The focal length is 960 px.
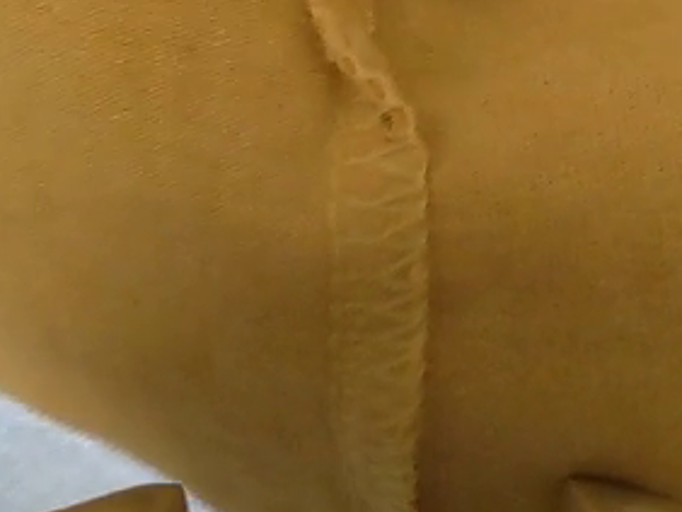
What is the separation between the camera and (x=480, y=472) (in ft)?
0.315

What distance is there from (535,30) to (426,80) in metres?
0.011

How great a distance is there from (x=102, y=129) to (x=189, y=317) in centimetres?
2.0

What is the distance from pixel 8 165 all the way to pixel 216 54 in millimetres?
25

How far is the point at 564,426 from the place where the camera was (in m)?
0.092

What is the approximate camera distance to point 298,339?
9.4 cm

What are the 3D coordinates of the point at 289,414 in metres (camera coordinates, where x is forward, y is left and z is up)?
(0.097, 0.005, -0.016)

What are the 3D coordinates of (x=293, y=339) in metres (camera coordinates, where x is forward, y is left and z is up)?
(0.094, 0.005, -0.008)

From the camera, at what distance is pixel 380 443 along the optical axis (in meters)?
0.094

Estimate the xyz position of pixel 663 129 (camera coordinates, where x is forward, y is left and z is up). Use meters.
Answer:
(0.083, -0.029, 0.011)

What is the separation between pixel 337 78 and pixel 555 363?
34mm

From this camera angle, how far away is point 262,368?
0.315ft

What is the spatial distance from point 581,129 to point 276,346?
36 mm

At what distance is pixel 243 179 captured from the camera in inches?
3.56

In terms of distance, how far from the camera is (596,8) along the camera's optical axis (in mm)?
83

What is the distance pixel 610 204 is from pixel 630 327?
0.012 meters

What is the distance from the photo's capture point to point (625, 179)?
8.4 cm

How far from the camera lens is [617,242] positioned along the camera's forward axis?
3.34 inches
